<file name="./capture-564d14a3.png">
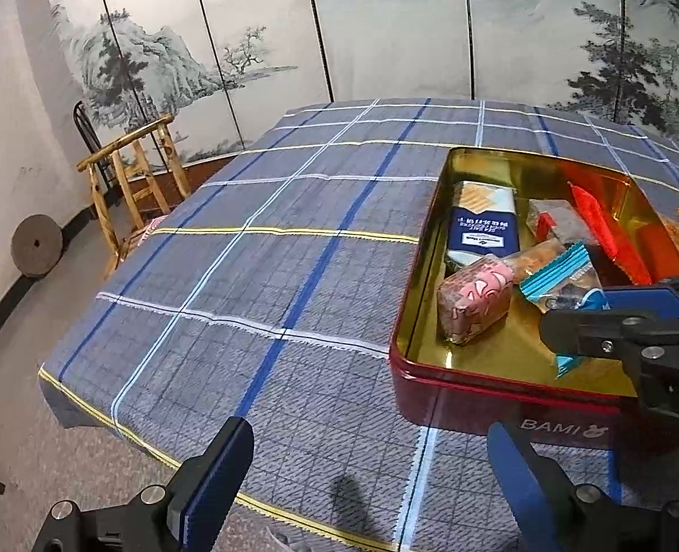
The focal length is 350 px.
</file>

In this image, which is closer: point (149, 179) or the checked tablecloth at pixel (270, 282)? the checked tablecloth at pixel (270, 282)
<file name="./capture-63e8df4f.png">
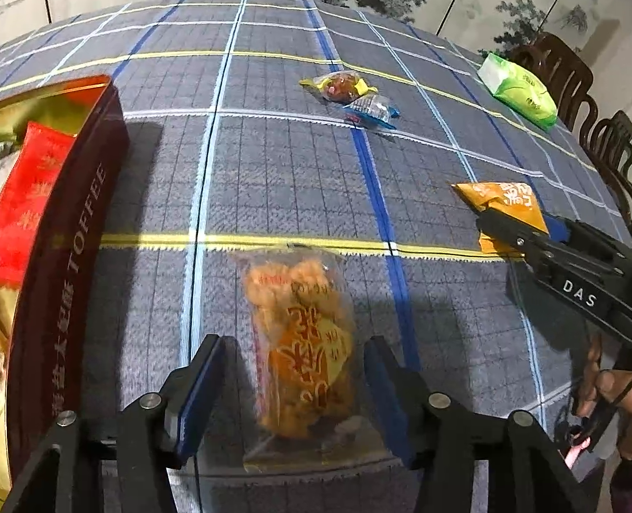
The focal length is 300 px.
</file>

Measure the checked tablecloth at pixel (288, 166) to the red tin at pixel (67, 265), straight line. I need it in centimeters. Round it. 13 centimetres
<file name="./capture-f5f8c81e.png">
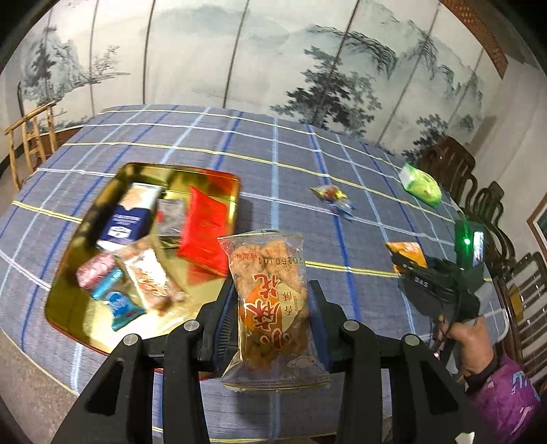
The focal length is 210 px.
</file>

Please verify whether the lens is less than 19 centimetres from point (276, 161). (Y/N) N
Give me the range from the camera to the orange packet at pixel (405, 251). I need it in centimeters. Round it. 28 centimetres
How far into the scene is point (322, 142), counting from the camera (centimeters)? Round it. 53 centimetres
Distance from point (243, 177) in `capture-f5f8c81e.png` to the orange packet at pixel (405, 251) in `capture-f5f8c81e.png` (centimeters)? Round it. 29 centimetres
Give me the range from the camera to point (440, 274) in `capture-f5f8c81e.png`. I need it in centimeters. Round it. 21 centimetres
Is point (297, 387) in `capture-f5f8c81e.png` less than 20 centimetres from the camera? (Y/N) Y
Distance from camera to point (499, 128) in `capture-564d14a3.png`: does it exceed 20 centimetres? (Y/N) Y
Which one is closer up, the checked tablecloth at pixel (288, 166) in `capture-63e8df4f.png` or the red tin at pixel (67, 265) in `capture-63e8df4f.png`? the red tin
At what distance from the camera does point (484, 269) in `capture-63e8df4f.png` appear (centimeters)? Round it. 18 centimetres
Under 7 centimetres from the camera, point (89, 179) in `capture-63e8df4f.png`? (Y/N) N
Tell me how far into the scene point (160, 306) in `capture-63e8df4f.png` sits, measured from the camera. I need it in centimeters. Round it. 12 centimetres
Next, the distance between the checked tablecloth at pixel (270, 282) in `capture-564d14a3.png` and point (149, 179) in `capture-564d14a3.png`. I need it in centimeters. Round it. 113 centimetres
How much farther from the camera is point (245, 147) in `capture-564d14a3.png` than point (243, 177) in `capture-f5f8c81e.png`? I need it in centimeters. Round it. 115 centimetres
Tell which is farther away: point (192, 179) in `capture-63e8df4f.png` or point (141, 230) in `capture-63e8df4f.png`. point (192, 179) in `capture-63e8df4f.png`
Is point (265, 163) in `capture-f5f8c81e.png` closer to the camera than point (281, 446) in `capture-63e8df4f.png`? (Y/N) N
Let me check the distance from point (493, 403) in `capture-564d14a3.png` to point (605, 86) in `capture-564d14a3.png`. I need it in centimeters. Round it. 121 centimetres
